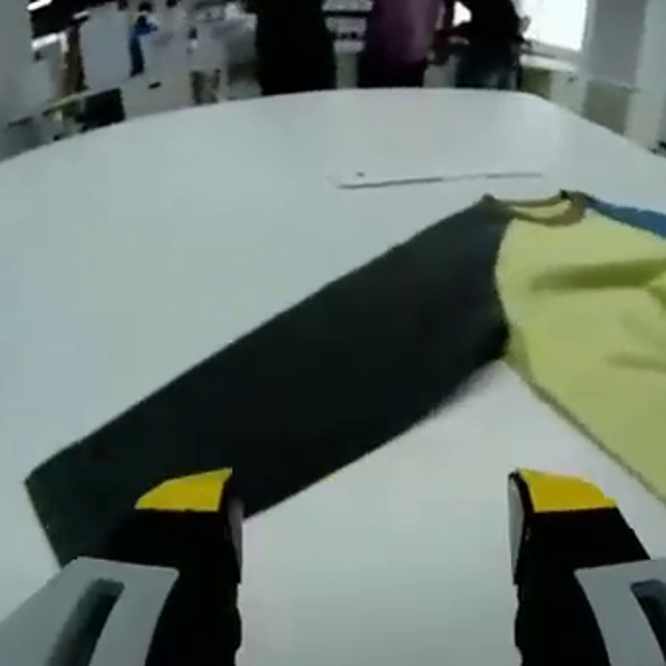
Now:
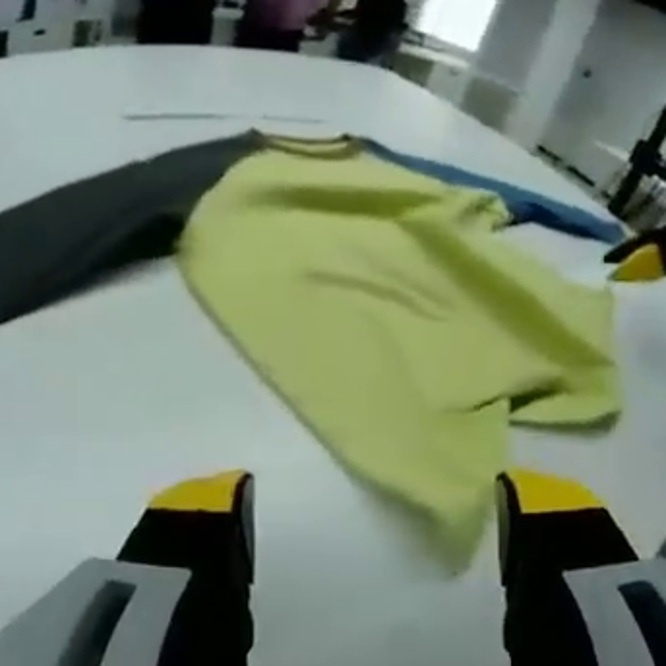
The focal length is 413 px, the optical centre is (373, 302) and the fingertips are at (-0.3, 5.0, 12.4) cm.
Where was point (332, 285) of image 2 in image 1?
[631, 367]
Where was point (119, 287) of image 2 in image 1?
[472, 400]
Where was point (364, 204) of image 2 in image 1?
[623, 274]
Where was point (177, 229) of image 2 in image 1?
[505, 332]
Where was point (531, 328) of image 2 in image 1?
out of view
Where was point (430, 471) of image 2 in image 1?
out of view
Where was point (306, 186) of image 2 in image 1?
[579, 264]
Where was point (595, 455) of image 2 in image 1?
out of view
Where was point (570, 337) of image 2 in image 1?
out of view
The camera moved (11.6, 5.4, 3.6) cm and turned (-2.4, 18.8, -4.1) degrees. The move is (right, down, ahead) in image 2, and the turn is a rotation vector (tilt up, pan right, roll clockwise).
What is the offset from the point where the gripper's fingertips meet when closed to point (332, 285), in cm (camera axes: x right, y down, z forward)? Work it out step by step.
Same point in image 1: (631, 367)
Lens distortion: too large to triangulate
Depth ≈ 24.9 cm
Right of the camera = (x - centre x) · depth / focal length = (332 - 373) · 24.9 / 413 = -2.5 cm
Down from the camera = (y - centre y) · depth / focal length = (285 - 302) · 24.9 / 413 = -1.0 cm
From the fingertips = (right, down, depth) - fingertips = (-2.5, -1.0, 24.9) - (-0.3, 5.0, 12.4) = (-2.2, -6.0, 12.5) cm
Would closing now pinch that exact spot? no
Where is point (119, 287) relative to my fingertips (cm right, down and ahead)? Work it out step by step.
Same point in image 1: (472, 400)
Lens distortion: too large to triangulate
Depth ≈ 19.6 cm
Right of the camera ≈ -14.0 cm
Down from the camera ≈ -0.8 cm
From the fingertips = (right, down, depth) - fingertips = (-14.0, -0.8, 19.6) - (-0.3, 5.0, 12.4) = (-13.7, -5.8, 7.2) cm
Would closing now pinch that exact spot? no
